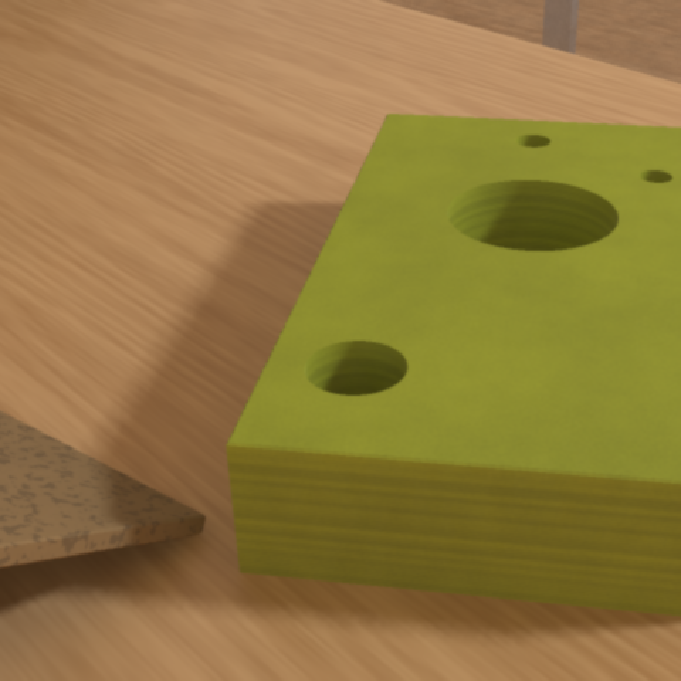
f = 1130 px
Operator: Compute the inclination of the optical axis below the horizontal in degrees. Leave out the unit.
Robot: 31
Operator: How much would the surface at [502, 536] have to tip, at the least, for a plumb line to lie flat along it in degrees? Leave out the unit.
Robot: 0
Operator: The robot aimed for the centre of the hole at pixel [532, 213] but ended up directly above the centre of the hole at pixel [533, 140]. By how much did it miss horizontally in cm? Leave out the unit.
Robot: 6
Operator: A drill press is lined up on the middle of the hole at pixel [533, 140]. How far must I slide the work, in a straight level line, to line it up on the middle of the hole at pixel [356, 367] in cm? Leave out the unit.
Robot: 15
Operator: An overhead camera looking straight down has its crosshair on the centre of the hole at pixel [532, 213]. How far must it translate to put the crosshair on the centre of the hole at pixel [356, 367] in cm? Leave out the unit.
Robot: 10
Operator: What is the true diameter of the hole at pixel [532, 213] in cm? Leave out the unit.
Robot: 5
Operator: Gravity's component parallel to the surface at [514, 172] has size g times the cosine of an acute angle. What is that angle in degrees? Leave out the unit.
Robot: 90
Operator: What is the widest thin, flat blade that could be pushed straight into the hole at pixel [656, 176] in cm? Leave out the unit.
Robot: 1
